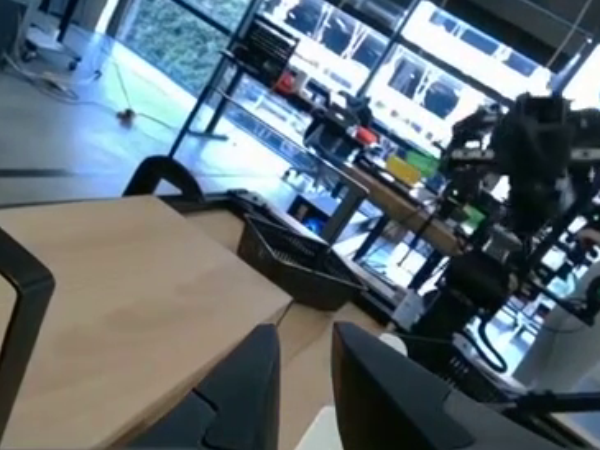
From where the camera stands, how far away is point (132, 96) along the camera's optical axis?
4509 millimetres

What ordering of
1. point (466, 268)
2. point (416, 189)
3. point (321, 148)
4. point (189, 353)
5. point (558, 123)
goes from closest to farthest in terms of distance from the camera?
point (189, 353), point (558, 123), point (466, 268), point (416, 189), point (321, 148)

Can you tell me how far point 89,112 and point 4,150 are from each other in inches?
51.37

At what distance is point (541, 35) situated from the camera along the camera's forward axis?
3.825 meters

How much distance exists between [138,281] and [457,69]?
382.3cm

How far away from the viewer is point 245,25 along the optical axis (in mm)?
4278

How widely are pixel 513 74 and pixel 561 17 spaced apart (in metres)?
0.478

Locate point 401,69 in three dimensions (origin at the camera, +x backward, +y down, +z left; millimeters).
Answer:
(-3924, -1099, -712)

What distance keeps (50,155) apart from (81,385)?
2.791 m

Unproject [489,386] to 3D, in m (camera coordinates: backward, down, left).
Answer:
(-0.660, 0.199, -0.229)

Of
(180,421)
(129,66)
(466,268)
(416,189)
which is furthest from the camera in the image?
(129,66)

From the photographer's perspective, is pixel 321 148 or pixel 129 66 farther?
pixel 129 66

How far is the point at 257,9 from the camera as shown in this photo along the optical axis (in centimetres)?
416.9

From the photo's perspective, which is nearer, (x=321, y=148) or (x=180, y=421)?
(x=180, y=421)

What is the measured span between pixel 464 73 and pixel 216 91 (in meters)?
1.883

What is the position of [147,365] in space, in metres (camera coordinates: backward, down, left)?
(-0.334, 0.091, 0.099)

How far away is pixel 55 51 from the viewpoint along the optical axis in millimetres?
4108

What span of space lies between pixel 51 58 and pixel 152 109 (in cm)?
86.8

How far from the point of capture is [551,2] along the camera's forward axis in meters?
3.797

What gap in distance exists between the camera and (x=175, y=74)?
452.4cm

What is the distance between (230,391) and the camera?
2.86 inches

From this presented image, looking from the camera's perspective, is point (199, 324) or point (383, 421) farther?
point (199, 324)

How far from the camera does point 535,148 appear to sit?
558 millimetres
